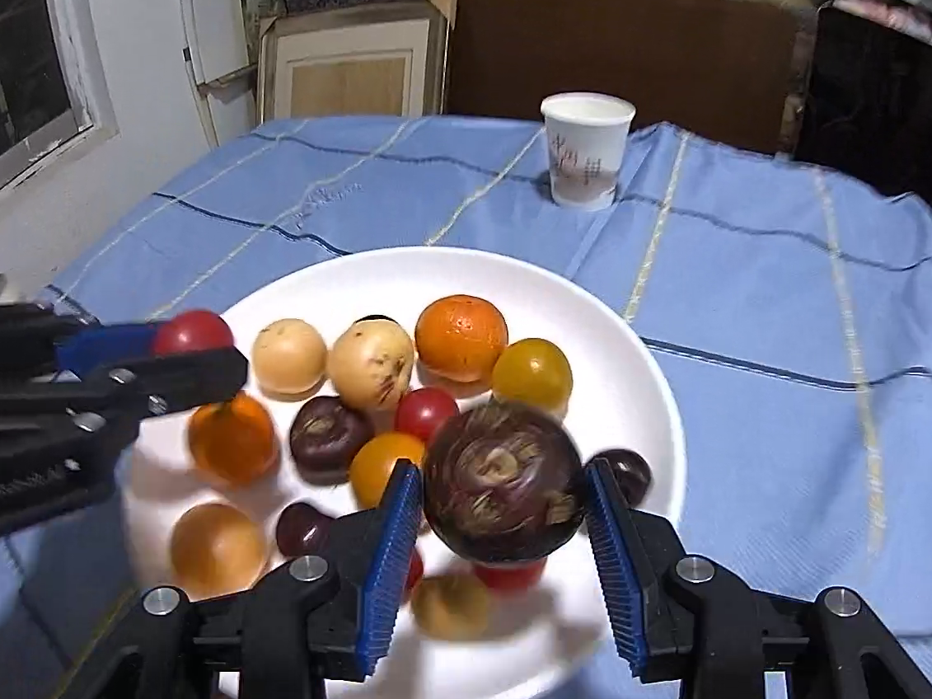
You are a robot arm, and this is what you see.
Question: Out of the dark brown round fruit @ <503, 499> and the paper cup, which is larger in reality?
Answer: paper cup

Question: Look at the dark brown round fruit @ <503, 499>: is the red tomato @ <192, 331> to its left or its right in the photo?
Answer: left

Question: The paper cup stays where it is. Does the red tomato @ <192, 331> need to be moved left or right to reach it?
Answer: right

Question: Which is it for the paper cup to reach the dark brown round fruit @ <503, 499>: farther from the camera, or closer to it?
Answer: closer

Question: Could you check if the paper cup is to the left or right of the plate @ <429, 685> in this image?
Answer: right

Question: On the screen, which way vertically is the plate @ <429, 685> from the dark brown round fruit @ <503, 499>? Up or down?
Answer: down

Question: Measured from the camera, is the paper cup closer or farther than the plate @ <429, 685>?
Answer: farther

Question: If the paper cup were pushed to the red tomato @ <192, 331>, would it move closer to the viewer or farther from the viewer?
Answer: closer

